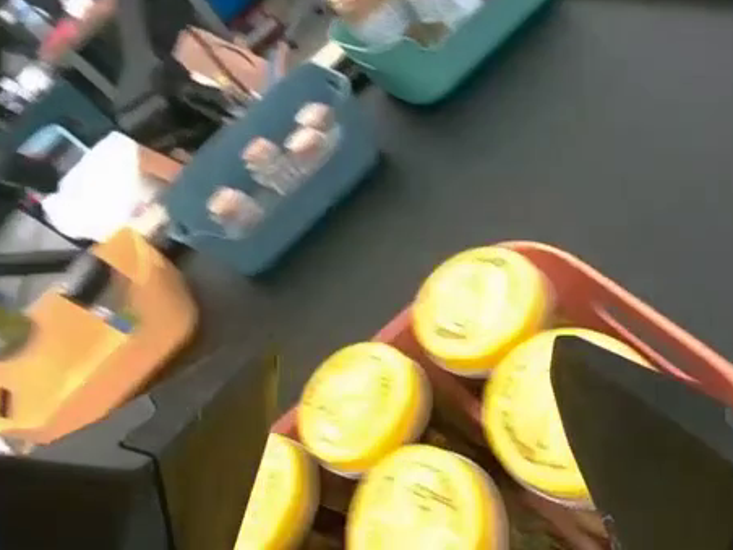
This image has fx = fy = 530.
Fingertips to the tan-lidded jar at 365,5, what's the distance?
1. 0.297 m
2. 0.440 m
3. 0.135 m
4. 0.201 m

2. 0.440 m

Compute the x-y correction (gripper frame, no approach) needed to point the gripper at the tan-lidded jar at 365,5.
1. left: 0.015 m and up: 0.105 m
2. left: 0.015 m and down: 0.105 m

1. left: 0.015 m and up: 0.105 m

